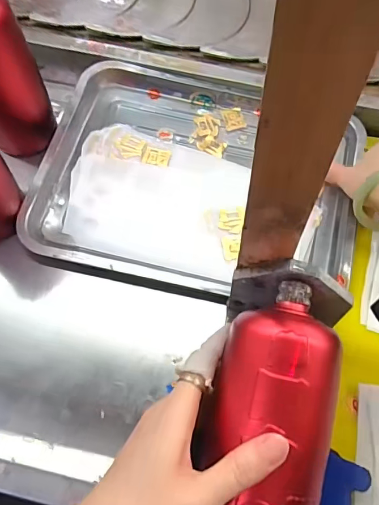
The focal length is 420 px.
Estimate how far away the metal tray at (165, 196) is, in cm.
46.4
